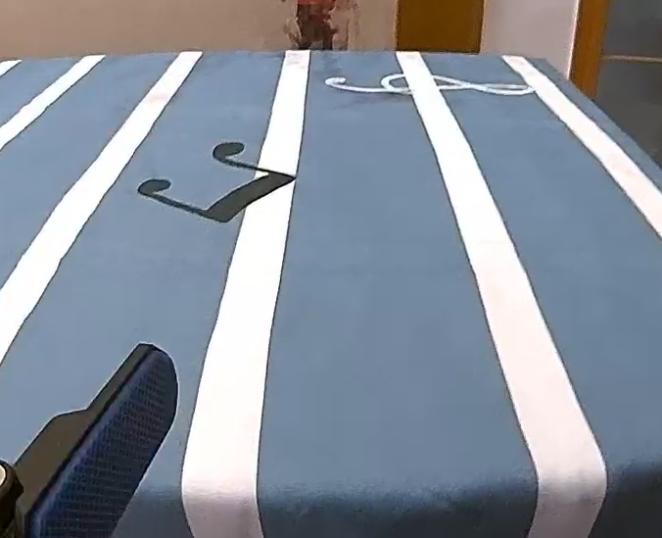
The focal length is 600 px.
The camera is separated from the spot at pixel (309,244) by 34cm.
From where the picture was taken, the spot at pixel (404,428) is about 23cm away.
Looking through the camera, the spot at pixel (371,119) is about 50cm away.
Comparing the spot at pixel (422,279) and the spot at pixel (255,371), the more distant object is the spot at pixel (422,279).
